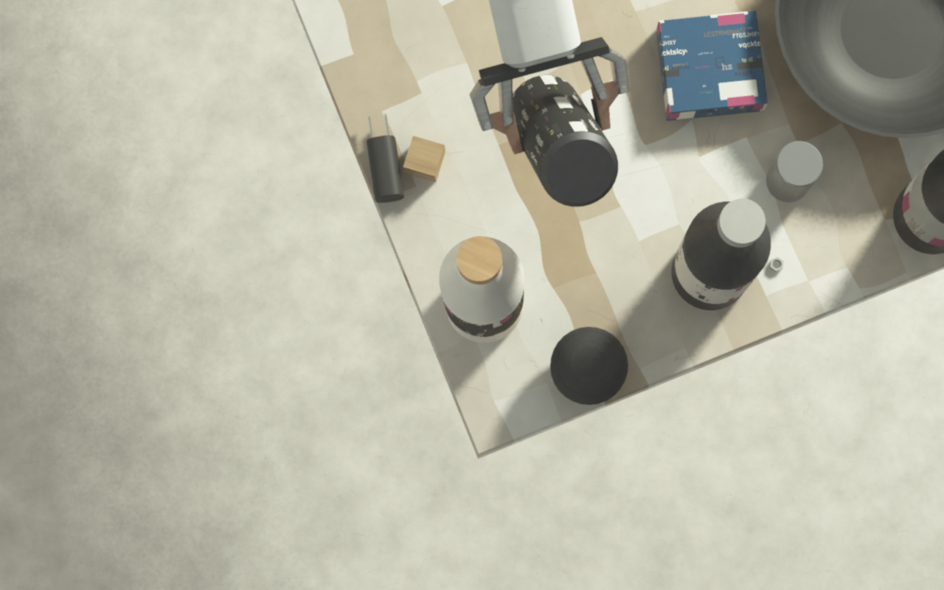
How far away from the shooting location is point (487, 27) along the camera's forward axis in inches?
64.39

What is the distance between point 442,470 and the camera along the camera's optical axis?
2443mm

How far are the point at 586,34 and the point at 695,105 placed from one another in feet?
0.35

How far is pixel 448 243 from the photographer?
5.293 feet

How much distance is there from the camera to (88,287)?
97.69 inches

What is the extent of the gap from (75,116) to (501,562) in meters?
0.74

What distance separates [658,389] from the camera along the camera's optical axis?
8.040ft

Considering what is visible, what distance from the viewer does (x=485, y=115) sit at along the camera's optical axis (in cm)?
141.9

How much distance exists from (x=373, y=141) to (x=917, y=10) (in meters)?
0.43

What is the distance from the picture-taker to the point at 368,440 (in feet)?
8.04

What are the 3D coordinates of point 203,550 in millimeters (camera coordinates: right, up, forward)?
(-312, -298, 2437)

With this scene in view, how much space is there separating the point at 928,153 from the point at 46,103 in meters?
1.25

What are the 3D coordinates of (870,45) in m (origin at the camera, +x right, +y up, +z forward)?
(0.309, 0.194, 1.623)

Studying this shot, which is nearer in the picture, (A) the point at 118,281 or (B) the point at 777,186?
(B) the point at 777,186

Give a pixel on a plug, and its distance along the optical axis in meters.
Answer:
(384, 167), 1.596 meters

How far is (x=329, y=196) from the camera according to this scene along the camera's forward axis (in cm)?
249.0

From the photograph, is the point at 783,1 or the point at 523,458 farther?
the point at 523,458

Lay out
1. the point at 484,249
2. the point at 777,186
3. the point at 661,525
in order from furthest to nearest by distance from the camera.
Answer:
the point at 661,525 > the point at 777,186 > the point at 484,249
